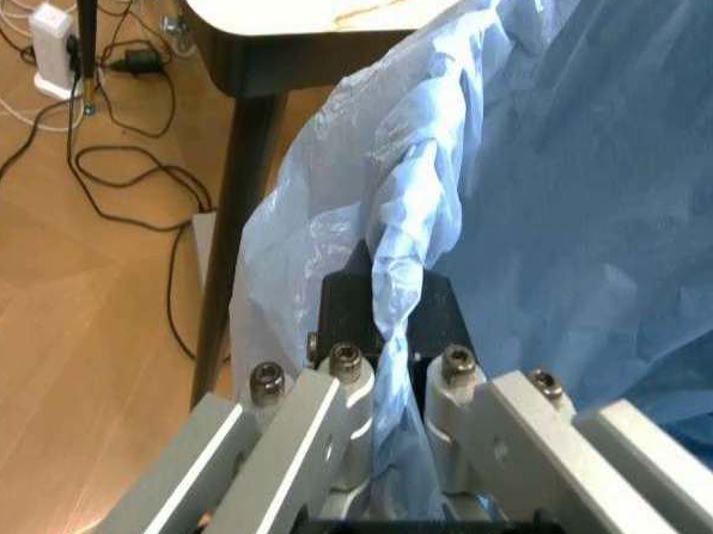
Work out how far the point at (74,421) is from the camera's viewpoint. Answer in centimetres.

75.5cm

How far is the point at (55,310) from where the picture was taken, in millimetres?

824mm

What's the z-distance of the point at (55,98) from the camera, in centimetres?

102.6cm

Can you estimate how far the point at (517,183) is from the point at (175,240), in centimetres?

97.1cm

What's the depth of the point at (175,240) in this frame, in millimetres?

1000mm

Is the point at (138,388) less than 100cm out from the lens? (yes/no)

Yes

